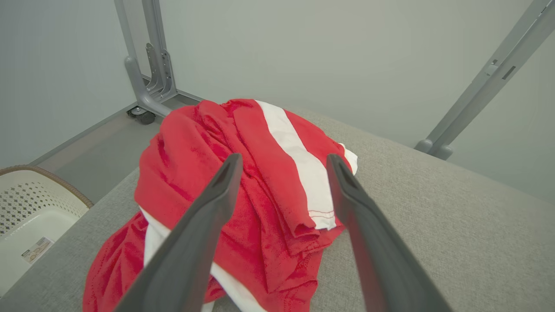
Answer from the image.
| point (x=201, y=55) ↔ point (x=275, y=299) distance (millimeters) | 807 |
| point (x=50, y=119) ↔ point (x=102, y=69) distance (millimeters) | 202 |
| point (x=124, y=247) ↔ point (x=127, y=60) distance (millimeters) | 736 |
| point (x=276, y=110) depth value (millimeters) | 344 |
